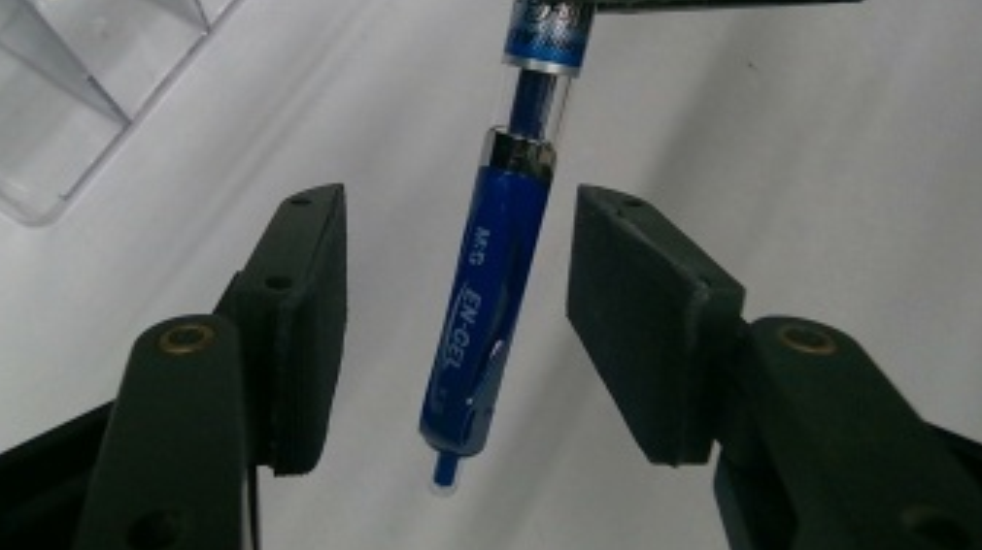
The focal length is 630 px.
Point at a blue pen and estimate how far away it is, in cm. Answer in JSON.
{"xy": [549, 27], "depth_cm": 8.6}
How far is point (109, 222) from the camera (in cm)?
19.5
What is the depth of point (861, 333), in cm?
20.6
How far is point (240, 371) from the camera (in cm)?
6.9
